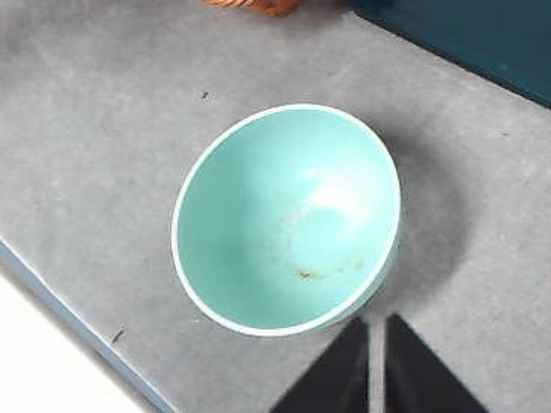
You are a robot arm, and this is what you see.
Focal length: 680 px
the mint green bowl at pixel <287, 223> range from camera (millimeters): 396
